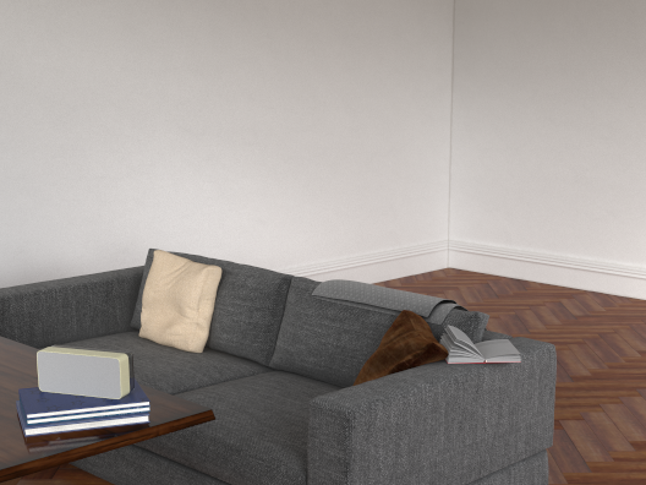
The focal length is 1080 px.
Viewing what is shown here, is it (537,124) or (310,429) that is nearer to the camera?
(310,429)

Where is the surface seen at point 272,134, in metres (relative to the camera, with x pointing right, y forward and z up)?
(-0.37, 7.91, 0.78)

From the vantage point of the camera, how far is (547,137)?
8.68 metres

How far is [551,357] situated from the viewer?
4359 millimetres

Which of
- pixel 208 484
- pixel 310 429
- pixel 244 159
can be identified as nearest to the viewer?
pixel 310 429

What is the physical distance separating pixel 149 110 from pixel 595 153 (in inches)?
136

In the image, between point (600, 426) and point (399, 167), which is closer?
point (600, 426)

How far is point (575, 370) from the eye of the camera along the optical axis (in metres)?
6.29

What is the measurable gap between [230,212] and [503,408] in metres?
3.90

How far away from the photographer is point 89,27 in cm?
676

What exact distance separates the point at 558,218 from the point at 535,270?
0.48 meters

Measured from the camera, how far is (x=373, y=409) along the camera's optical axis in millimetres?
3617

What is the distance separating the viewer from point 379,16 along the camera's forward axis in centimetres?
857

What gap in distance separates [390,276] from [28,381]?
571 cm

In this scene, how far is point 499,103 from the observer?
353 inches

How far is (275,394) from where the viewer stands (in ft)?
14.9

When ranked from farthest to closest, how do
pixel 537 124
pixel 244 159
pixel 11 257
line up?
1. pixel 537 124
2. pixel 244 159
3. pixel 11 257

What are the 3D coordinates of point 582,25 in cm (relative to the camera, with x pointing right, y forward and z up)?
(197, 835, 164)

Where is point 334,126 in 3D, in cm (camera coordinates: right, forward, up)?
(9, 836, 88)

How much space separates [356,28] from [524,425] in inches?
188

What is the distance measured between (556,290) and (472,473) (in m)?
4.66

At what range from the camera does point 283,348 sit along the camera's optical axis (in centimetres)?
498

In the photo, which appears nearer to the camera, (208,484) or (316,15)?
(208,484)
